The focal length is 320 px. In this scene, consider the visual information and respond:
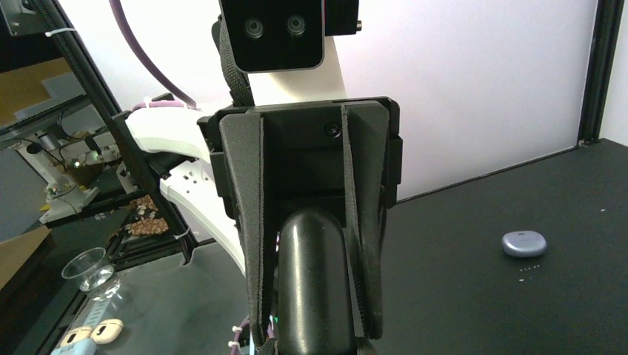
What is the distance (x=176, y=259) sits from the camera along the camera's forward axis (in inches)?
30.22

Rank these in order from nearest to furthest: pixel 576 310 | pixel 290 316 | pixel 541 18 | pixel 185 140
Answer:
1. pixel 290 316
2. pixel 185 140
3. pixel 576 310
4. pixel 541 18

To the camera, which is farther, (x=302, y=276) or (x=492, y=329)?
(x=492, y=329)

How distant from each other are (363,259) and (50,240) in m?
2.88

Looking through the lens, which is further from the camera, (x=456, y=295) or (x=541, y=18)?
(x=541, y=18)

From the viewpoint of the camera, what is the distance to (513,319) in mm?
436

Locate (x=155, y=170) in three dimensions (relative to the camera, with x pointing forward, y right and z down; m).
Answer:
(0.454, -0.221, -0.012)

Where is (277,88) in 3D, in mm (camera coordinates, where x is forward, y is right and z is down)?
(158, -16, -44)

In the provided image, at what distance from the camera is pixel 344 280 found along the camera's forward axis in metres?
0.10

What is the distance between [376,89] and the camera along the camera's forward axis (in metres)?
0.67

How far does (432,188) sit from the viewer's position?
2.593ft

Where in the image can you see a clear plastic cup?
(91,268)

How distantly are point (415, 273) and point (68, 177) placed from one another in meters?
1.21

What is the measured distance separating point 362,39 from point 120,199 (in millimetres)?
998

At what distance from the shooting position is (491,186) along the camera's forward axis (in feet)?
2.26

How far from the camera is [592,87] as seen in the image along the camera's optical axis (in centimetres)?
72.0

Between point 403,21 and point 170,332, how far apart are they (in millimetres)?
730

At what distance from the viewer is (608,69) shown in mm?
693
